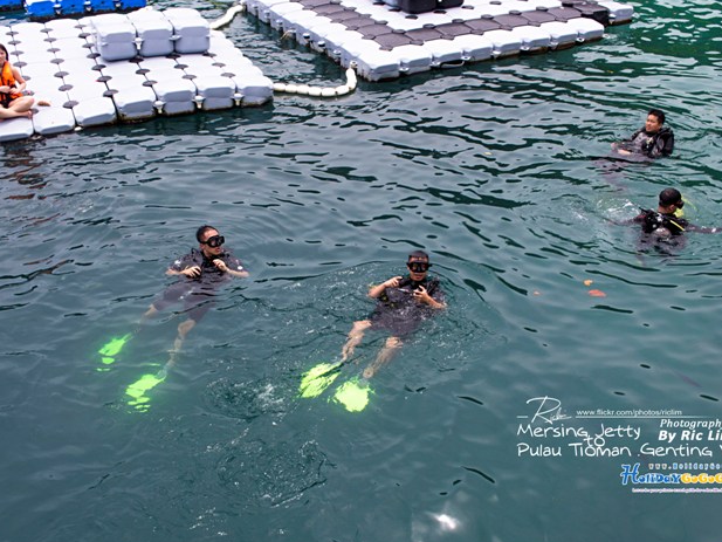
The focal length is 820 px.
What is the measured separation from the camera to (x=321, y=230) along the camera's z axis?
13282mm

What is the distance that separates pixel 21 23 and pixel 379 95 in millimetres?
10507

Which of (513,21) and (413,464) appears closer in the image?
(413,464)

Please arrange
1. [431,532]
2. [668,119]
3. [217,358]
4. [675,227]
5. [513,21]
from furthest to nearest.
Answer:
[513,21], [668,119], [675,227], [217,358], [431,532]

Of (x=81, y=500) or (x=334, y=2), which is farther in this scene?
(x=334, y=2)

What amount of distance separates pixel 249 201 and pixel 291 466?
20.8ft

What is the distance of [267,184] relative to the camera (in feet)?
48.3

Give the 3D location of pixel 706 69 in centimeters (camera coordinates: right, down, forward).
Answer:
(809, -472, 1922)

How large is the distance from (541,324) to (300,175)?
19.7ft

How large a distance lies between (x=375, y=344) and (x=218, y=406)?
215 cm

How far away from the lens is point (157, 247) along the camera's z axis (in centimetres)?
1274

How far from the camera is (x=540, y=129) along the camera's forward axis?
16530mm

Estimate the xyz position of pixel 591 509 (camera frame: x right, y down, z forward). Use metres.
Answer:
(2.33, 2.42, 8.37)

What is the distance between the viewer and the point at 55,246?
42.2 ft

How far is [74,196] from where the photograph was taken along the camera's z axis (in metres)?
14.4

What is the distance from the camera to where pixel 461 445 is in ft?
29.9

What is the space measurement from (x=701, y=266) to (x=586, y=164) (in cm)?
362

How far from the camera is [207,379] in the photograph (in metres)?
9.96

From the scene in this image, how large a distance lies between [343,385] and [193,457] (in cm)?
197

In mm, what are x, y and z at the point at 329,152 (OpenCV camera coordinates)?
(-616, -2302, 15922)

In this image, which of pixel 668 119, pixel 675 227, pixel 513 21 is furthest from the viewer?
pixel 513 21

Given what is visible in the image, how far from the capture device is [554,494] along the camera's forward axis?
853cm

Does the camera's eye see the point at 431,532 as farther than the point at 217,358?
No
